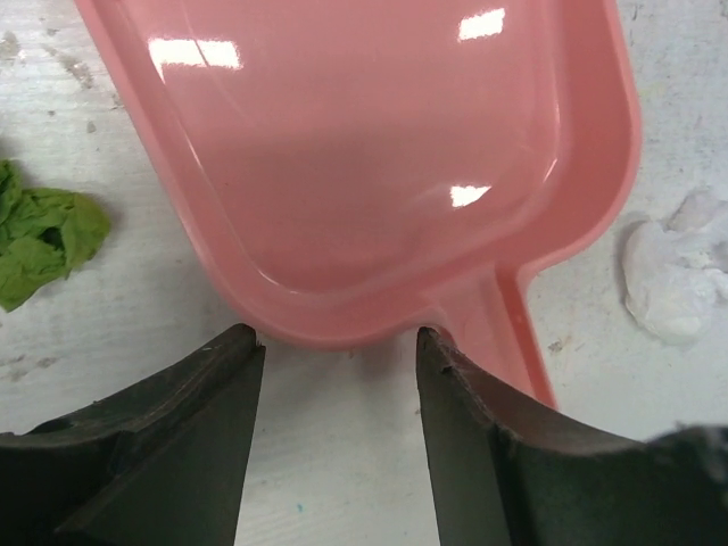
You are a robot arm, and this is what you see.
the green scrap at pixel (x=11, y=233) z-depth (centimeters):
13.0
required lateral move for the green scrap at pixel (x=11, y=233):
left
